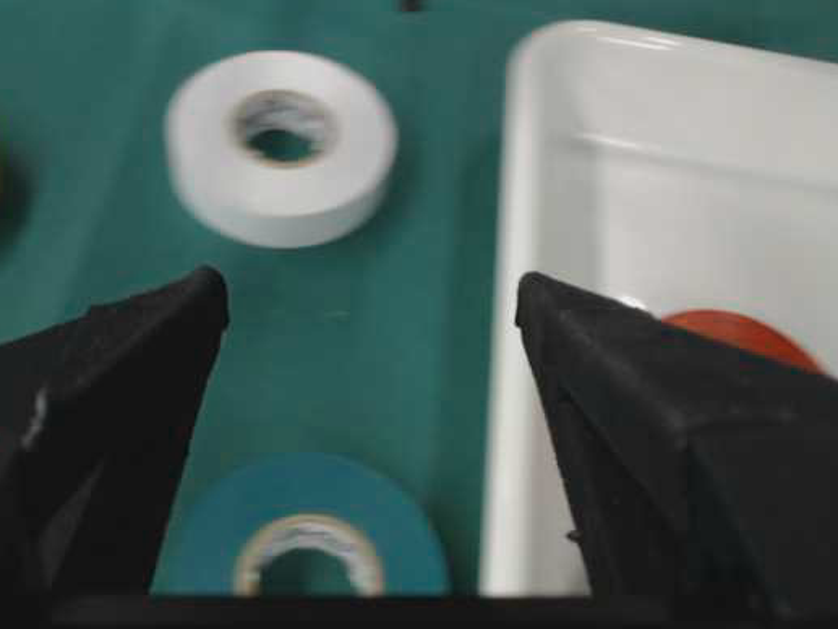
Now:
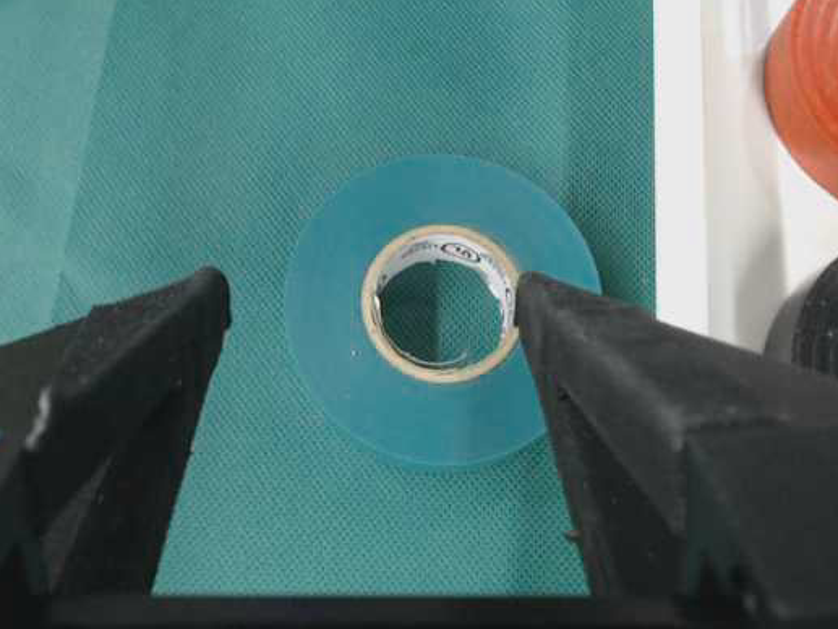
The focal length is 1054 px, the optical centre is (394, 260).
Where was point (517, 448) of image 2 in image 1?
out of view
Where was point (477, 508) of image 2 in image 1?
out of view
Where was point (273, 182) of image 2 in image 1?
hidden
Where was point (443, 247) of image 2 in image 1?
[315, 535]
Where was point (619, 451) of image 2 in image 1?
on the gripper
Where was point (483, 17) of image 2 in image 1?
[373, 345]
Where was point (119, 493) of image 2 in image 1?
on the gripper
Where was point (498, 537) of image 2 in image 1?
out of view
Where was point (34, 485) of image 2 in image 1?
on the gripper
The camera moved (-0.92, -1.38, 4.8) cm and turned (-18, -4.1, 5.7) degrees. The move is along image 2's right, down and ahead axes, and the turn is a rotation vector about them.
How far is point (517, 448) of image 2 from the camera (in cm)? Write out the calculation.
Match in image 1: out of view, so can't triangulate
Depth by eye: about 22.8 cm
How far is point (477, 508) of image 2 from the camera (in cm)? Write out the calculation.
Match in image 1: out of view, so can't triangulate
Depth by eye: about 24.1 cm
